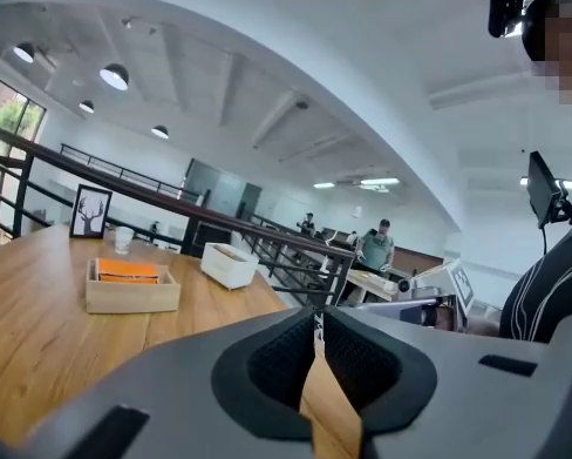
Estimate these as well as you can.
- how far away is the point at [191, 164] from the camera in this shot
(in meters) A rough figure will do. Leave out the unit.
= 5.4
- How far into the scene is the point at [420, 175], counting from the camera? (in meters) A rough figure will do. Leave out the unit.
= 1.8
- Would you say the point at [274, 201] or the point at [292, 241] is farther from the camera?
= point at [274, 201]
